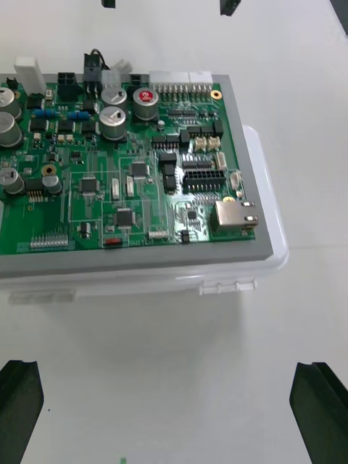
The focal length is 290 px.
(1) in the frame, does the white connector block seen at (28,71) sit left or right of the board seen at (151,213)?
Solution: left
(2) Is a gripper opening of 3 cm too small to fit around the white connector block seen at (28,71)?
Solution: no
(3) As the frame is displayed, does the board seen at (151,213) sit down or up from the white connector block seen at (28,71)?
Solution: down
